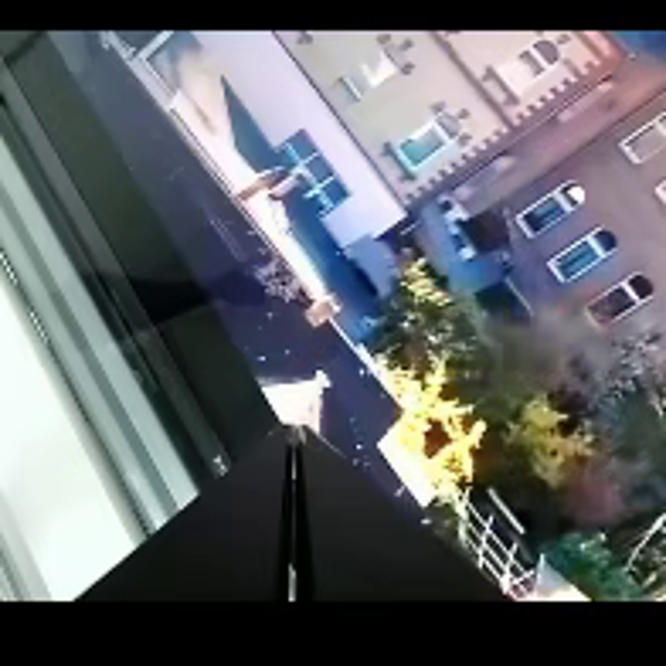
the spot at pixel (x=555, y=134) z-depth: 16.5 in.
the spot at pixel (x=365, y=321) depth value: 16.9 in.
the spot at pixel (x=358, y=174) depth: 17.5 in.
